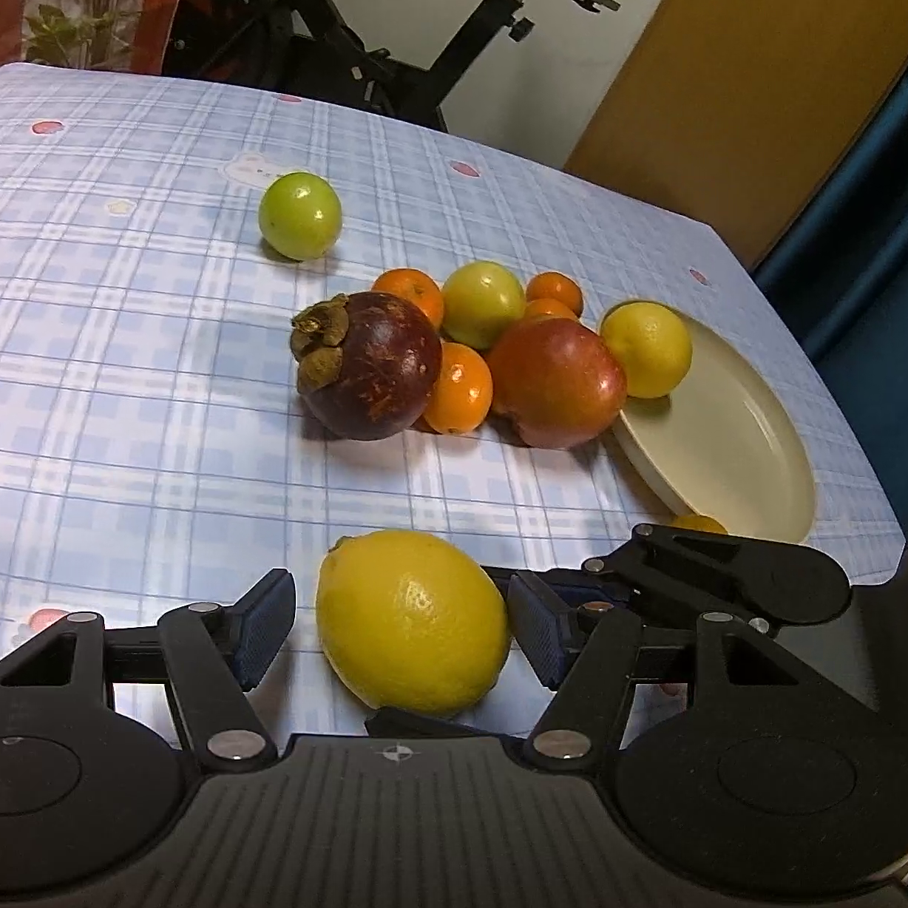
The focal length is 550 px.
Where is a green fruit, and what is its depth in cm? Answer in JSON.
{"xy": [299, 216], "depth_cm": 24.9}
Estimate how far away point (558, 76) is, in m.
1.015
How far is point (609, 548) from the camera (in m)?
0.235
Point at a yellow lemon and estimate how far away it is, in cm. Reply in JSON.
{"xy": [415, 634], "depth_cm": 12.3}
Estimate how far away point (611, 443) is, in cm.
27.3
